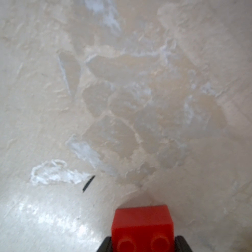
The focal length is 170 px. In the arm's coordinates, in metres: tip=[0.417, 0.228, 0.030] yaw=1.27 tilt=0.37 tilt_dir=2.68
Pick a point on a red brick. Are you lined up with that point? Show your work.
Red brick: pixel (142, 219)
Where the gripper would land: (145, 248)
Error right in the picture ≈ -0.002 m
Error up in the picture ≈ 0.016 m
Picture right, in the arm's axes = (cos(yaw), sin(yaw)) = (cos(1.27), sin(1.27)) = (0.296, 0.955)
Picture up, in the arm's axes = (-sin(yaw), cos(yaw)) = (-0.955, 0.296)
Move = error right × picture right + error up × picture up = -0.002 × (0.296, 0.955) + 0.016 × (-0.955, 0.296) = (-0.016, 0.003) m
Goal = tip + move = (0.417, 0.228) + (-0.016, 0.003) = (0.401, 0.231) m
Distance to move = √((-0.016)² + 0.003²) = 0.016 m
Lined up (within 0.02 m)? 0.016 < 0.02, so yes
